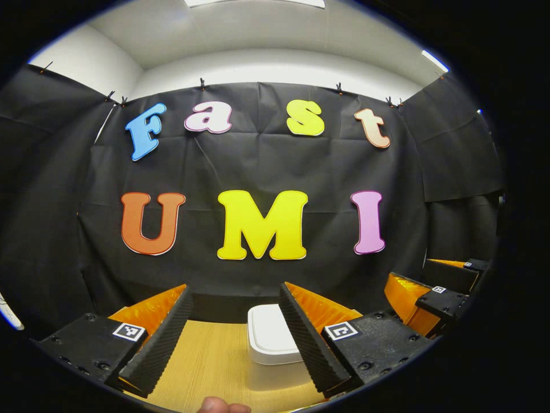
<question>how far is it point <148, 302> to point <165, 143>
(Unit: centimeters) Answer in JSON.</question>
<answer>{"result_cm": 71.9}</answer>
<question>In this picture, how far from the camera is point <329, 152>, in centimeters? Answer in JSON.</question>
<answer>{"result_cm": 72.0}</answer>
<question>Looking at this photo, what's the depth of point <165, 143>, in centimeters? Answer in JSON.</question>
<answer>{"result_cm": 59.4}</answer>
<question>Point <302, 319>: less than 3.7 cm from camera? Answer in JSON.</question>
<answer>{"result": false}</answer>
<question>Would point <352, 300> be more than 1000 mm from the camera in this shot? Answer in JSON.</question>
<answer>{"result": false}</answer>
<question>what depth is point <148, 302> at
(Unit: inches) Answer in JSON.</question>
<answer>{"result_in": 3.2}</answer>
